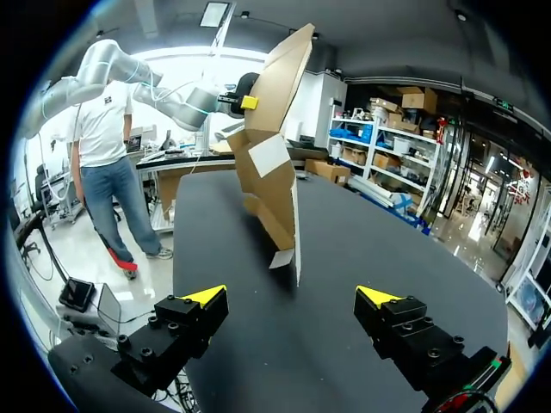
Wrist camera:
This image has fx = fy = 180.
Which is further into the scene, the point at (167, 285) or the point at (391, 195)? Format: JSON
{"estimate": "point at (391, 195)"}
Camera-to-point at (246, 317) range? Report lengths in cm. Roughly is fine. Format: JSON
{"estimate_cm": 20}
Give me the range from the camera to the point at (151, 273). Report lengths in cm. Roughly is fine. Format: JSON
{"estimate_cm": 103}
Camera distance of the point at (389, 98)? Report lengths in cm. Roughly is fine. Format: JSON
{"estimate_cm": 257}
